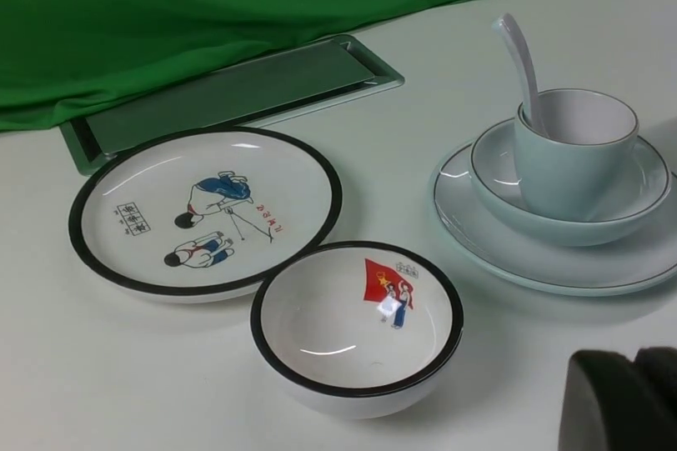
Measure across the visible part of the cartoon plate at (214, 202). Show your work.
True size ≈ 18.9 cm
Edges: (69, 228), (340, 203)
Size in the image = √((340 − 69)² + (228 − 203)²) = 272 px
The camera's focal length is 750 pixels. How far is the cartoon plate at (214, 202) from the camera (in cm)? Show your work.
Distance = focal length × true size ÷ size in the image = 750 × 18.9 ÷ 272 = 52.1 cm
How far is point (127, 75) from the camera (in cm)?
69.3
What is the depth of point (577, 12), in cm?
80.9
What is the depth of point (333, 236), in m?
0.541
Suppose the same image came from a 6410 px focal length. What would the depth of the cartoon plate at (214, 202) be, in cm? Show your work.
Distance = focal length × true size ÷ size in the image = 6410 × 18.9 ÷ 272 = 445.4 cm
